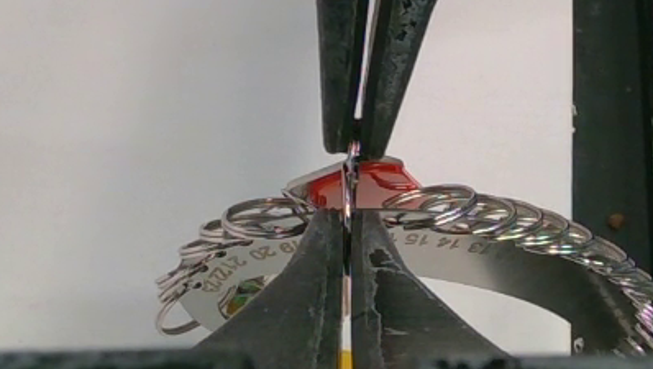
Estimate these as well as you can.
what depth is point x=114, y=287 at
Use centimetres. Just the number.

35.5

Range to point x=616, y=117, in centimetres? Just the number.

33.8

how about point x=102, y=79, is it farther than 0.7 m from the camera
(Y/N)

N

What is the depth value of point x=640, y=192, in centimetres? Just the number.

31.6

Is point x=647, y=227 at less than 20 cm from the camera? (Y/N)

N

